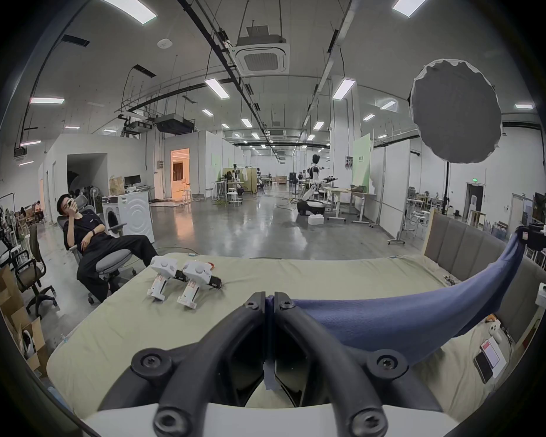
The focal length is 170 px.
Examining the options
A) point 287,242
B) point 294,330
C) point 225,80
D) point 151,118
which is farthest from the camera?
point 151,118

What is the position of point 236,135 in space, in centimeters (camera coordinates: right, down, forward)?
(-165.3, -381.8, 691.2)

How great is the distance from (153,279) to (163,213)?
4.23 metres

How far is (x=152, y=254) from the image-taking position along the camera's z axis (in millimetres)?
1228

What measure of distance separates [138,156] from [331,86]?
8.23 metres

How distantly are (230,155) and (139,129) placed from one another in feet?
14.18

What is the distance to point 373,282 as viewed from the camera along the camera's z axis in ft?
2.43

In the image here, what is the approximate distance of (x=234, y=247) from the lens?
2.28 meters

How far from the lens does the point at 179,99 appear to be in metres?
4.84

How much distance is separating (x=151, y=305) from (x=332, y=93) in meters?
7.28

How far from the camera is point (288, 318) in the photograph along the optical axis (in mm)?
75

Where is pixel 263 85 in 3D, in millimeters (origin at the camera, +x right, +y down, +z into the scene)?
(-355, -5205, 5152)

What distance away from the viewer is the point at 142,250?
1144 mm

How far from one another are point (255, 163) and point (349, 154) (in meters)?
3.86

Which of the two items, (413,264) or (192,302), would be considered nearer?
(192,302)

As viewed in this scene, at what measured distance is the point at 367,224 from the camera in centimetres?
343.4

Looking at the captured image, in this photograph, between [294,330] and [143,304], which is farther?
[143,304]

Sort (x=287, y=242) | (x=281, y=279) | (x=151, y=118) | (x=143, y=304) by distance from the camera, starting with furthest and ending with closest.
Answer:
(x=151, y=118) → (x=287, y=242) → (x=281, y=279) → (x=143, y=304)

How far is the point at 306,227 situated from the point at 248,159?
4.93 meters

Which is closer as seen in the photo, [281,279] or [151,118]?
[281,279]

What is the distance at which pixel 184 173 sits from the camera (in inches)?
254.87

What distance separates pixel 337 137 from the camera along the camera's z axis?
5.20m

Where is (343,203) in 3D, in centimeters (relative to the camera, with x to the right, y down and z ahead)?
(237.5, -51.9, 525.9)
